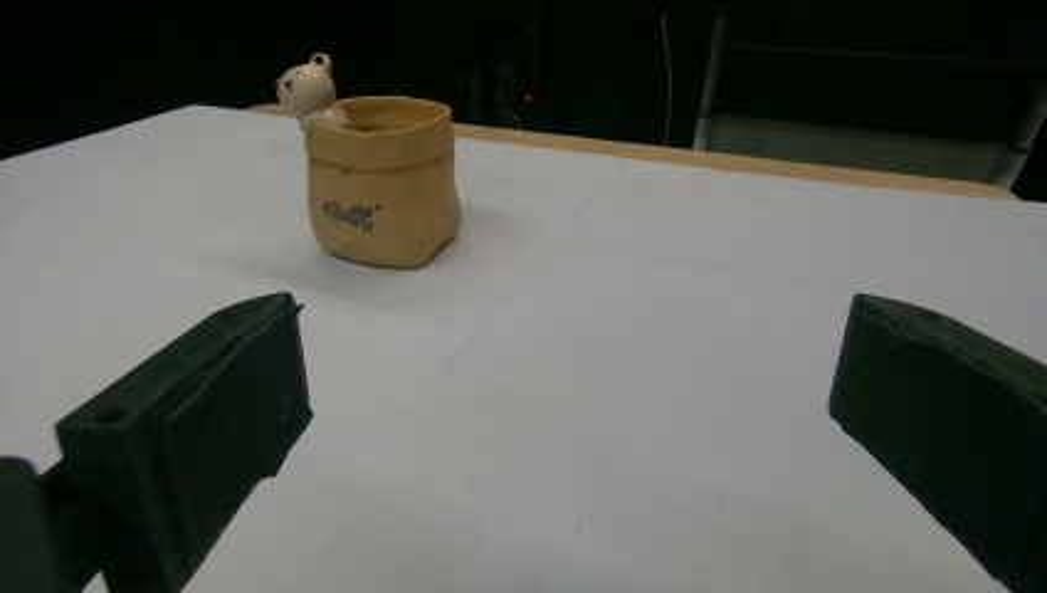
Question: To pick up the tan holder, how wide is it across? Answer in a sentence.
Answer: I'd put it at 7.7 cm.

